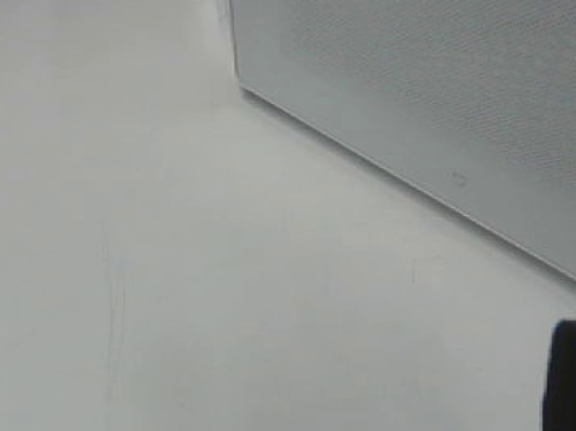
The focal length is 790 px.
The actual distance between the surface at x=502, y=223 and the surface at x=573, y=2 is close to 0.15 metres.
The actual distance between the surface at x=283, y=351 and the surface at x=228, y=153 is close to 0.15 metres.
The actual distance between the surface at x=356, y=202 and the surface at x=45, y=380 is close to 0.21 metres.
